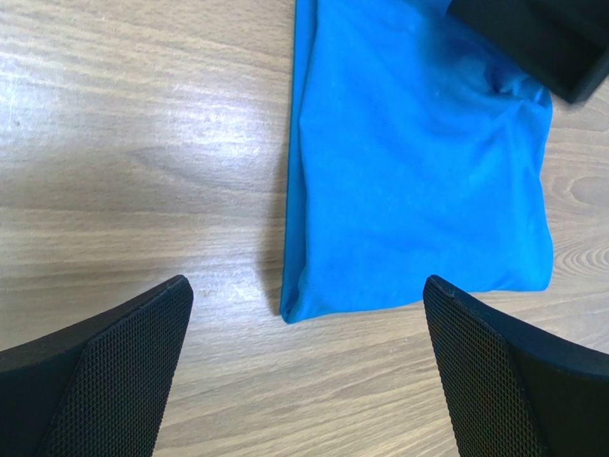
**Depth-wise, which is further back, the point at (327, 360) or the point at (37, 173)?**
the point at (327, 360)

**How far off is the point at (327, 360) from the point at (216, 286)? Roughly is fine.**
4 inches

**How far back from the lens is the point at (433, 391)? Roughly is fine.**
12 inches

